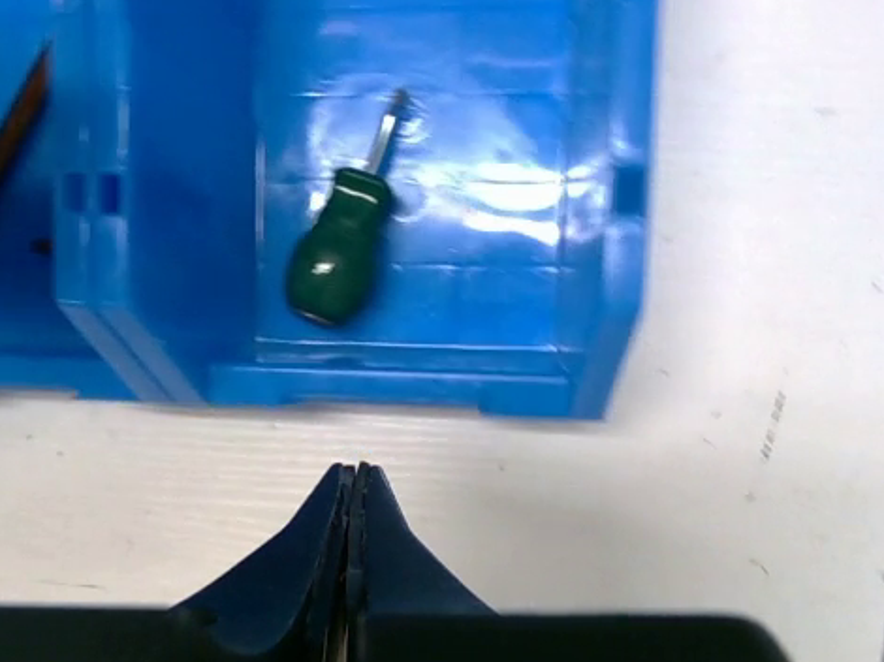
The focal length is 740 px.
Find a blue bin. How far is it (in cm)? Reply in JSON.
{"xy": [234, 68], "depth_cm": 27.7}
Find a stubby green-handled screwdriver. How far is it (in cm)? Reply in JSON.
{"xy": [331, 271], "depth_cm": 27.7}
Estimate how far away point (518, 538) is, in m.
0.312
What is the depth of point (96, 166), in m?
0.205
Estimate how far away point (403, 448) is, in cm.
31.4
